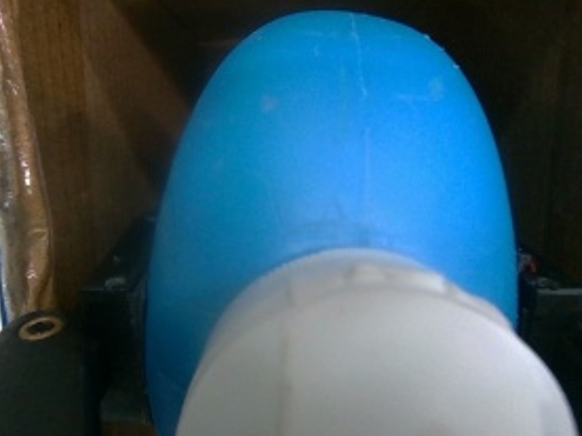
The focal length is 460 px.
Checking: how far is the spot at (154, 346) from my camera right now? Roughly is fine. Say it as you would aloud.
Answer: Eight centimetres
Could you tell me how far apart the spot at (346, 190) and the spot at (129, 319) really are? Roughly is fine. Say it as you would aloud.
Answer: Four centimetres
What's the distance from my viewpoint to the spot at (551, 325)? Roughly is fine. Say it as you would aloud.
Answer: Eight centimetres
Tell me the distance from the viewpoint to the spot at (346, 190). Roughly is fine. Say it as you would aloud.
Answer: Seven centimetres
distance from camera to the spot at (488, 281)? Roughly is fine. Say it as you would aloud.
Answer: Eight centimetres
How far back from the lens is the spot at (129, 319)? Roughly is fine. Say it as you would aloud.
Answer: Eight centimetres
